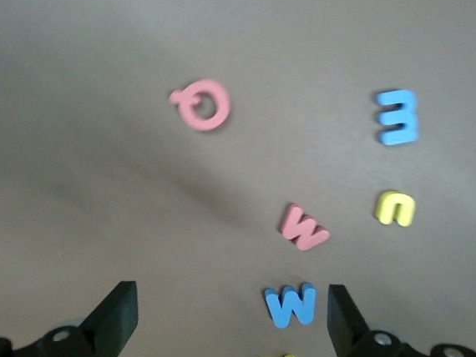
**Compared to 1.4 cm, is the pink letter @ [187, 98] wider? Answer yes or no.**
Yes

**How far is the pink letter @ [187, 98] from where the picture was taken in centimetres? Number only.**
21.1

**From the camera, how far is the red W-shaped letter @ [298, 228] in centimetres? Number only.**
23.5

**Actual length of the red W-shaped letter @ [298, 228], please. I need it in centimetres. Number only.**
3.2

